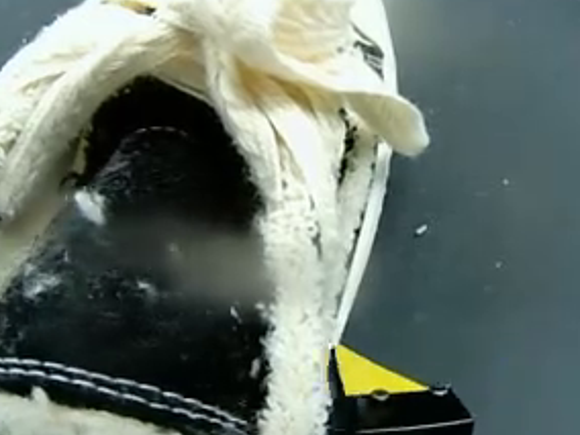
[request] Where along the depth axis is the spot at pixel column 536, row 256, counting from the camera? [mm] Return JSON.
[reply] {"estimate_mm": 156}
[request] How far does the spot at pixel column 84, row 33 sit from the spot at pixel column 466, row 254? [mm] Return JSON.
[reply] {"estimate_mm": 144}
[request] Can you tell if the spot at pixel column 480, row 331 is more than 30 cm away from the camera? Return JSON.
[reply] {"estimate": false}
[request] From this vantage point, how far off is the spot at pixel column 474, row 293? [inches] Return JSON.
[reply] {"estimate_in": 6.1}
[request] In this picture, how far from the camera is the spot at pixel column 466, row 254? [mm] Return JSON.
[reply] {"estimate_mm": 154}
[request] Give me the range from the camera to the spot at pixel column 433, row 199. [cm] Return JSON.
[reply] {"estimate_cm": 15.3}
